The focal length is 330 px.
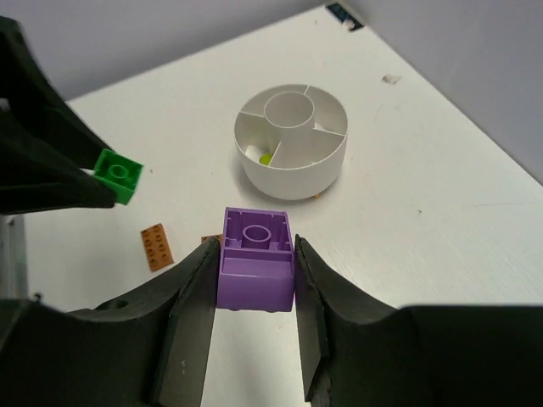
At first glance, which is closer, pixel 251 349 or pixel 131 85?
pixel 251 349

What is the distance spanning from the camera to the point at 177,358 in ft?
0.258

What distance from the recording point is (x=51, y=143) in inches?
9.64

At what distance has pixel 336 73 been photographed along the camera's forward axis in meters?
0.604

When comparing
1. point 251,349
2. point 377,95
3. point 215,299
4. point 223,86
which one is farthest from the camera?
point 223,86

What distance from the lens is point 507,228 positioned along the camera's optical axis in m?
0.426

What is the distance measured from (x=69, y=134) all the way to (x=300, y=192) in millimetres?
278

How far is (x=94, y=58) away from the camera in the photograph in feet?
2.104

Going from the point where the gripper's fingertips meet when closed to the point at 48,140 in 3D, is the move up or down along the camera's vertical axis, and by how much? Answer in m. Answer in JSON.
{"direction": "up", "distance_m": 0.067}

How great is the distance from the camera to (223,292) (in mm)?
132

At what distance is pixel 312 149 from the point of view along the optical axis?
428 mm

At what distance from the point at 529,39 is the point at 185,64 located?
22.05 inches

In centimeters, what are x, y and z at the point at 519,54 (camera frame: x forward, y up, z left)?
(41.3, 19.3, -31.1)

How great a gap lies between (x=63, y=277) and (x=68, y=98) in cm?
41.2

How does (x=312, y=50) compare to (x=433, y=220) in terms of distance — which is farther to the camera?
(x=312, y=50)

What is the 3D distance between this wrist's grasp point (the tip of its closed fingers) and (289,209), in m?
0.326

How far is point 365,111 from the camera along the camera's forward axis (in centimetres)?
55.1

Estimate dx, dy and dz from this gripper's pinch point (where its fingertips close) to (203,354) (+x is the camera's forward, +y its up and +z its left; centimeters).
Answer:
(-4.1, -3.2, 1.6)

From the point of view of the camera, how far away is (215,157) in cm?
53.6

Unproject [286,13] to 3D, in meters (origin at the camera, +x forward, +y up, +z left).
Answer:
(0.737, 0.437, -0.032)

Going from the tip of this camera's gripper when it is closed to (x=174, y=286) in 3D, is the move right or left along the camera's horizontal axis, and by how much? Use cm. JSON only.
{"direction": "left", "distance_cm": 2.0}

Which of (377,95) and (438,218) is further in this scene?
(377,95)

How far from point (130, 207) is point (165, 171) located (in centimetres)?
7.8

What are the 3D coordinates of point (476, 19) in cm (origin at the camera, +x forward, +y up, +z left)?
(44.8, 25.7, -27.9)

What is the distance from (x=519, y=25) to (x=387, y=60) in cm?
23.0

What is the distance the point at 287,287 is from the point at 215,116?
496mm

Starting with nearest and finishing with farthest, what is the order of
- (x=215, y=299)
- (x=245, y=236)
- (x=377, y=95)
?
(x=215, y=299)
(x=245, y=236)
(x=377, y=95)
